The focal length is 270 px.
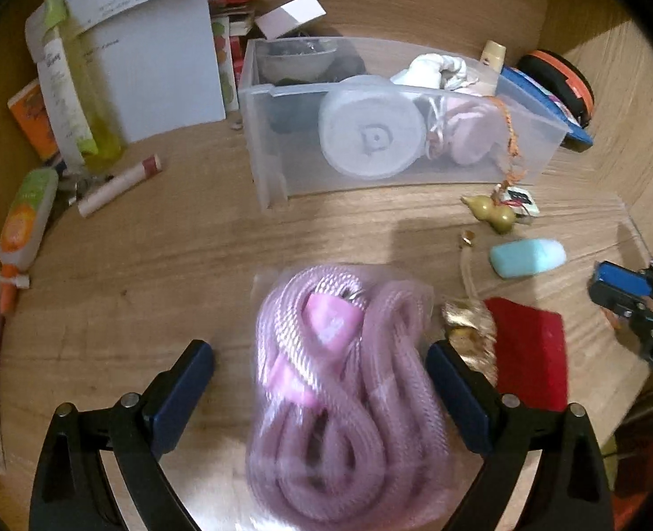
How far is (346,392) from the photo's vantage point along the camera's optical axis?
8.5cm

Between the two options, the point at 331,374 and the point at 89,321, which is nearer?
the point at 331,374

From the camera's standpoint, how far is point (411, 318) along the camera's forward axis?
10.2 cm

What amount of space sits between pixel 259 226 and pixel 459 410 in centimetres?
13.5

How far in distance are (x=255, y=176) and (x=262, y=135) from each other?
0.027 meters

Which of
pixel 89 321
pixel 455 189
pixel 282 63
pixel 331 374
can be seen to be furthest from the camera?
pixel 282 63

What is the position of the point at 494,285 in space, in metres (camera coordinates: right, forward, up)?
(0.098, 0.137, -0.011)

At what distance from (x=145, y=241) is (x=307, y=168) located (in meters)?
0.112

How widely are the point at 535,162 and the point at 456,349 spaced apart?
0.188m

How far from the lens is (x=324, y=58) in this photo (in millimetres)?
209

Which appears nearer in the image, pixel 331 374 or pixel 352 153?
pixel 331 374

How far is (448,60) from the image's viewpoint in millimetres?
146

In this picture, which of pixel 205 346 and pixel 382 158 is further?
pixel 382 158

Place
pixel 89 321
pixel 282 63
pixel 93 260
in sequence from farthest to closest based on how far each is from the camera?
pixel 282 63 > pixel 93 260 > pixel 89 321

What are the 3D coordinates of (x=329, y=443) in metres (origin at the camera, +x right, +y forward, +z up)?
(0.001, 0.077, -0.059)

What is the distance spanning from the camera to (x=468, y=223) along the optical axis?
0.162m

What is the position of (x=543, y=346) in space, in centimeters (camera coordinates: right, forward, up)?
(12.1, 11.1, -4.4)

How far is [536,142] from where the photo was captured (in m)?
0.150

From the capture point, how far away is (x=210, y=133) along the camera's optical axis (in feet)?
0.710

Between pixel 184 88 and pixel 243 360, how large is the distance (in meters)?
0.244

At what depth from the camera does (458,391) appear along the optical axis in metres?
0.078

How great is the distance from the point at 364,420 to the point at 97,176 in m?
0.287

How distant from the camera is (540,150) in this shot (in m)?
0.158
